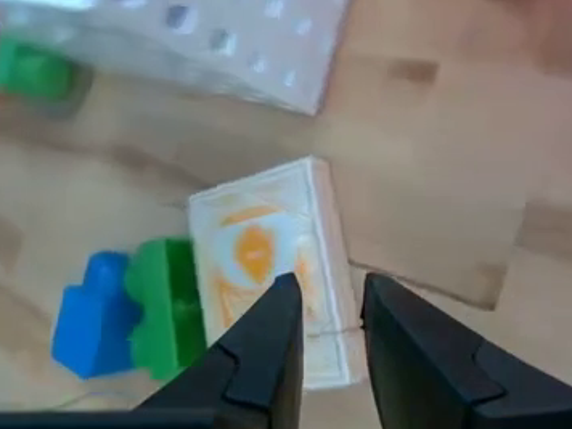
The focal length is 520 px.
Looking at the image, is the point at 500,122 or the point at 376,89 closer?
the point at 500,122

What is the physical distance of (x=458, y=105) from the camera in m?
0.200

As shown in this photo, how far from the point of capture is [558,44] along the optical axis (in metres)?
0.183

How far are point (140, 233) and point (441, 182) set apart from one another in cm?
16.2

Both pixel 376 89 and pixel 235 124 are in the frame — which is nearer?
pixel 376 89

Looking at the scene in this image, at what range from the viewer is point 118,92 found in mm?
300

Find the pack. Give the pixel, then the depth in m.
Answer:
[262, 259], 0.220 m

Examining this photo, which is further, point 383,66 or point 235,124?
point 235,124

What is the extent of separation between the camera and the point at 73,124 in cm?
31.9

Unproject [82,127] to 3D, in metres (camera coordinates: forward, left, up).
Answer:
(0.314, 0.121, 0.052)

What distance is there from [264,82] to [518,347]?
5.19 inches

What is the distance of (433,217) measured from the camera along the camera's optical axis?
0.203 meters

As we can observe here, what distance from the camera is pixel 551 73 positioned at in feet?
0.603

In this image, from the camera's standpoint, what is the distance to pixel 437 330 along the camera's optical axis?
78 millimetres

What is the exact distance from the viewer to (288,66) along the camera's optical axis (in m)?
0.201

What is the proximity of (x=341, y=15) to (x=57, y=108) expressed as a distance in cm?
19.9

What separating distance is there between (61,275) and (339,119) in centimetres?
19.8

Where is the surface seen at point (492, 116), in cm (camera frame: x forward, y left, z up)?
(19.3, -7.7, 3.6)
